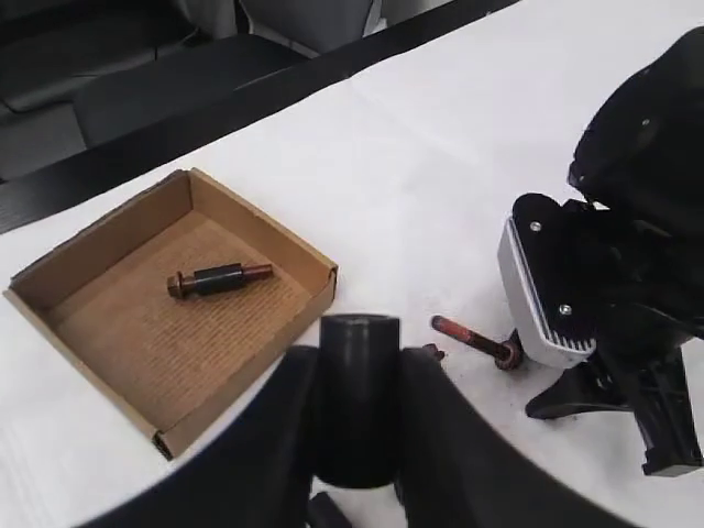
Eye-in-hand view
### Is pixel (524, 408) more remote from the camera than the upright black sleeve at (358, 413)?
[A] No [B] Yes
B

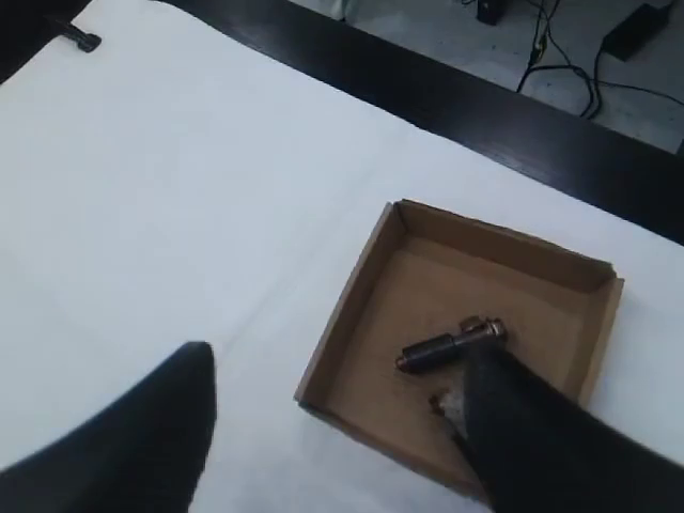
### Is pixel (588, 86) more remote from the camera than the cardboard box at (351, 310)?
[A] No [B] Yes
B

